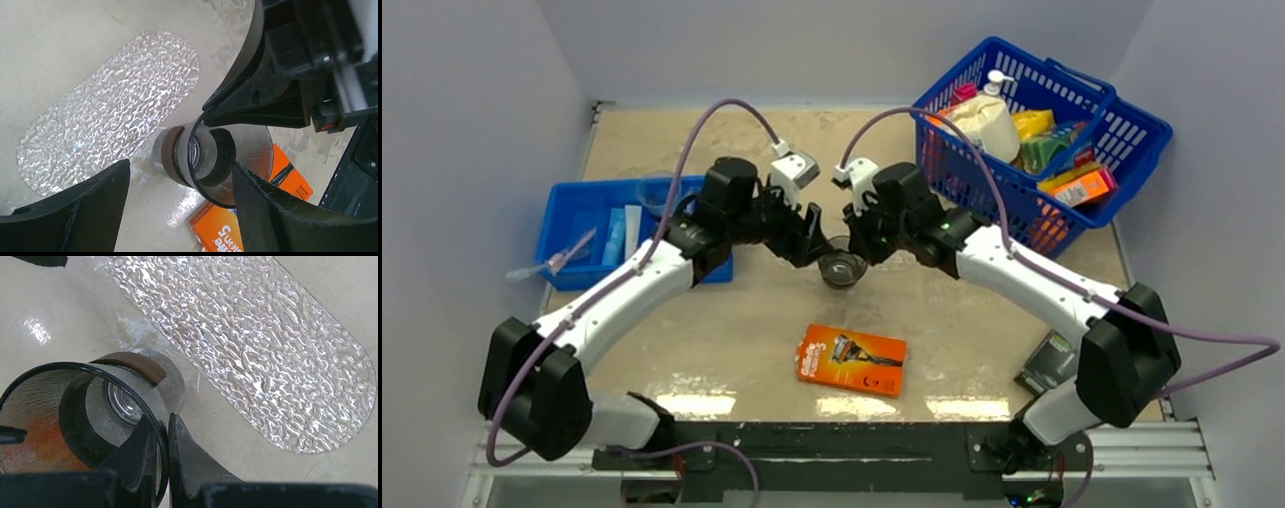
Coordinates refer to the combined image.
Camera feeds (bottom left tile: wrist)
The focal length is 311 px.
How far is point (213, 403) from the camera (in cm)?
28.6
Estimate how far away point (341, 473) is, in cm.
27.8
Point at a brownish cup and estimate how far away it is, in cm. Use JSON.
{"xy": [77, 424], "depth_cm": 19.0}
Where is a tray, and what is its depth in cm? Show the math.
Pixel: (238, 314)
Opposite edges: (193, 366), (287, 272)
Span in the image = √((287 − 193)² + (366 − 272)²) = 133 px
True span ≈ 11.8 cm
Distance = focal length × true span ÷ span in the image = 311 × 11.8 ÷ 133 = 27.6 cm
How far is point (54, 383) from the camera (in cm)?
15.7
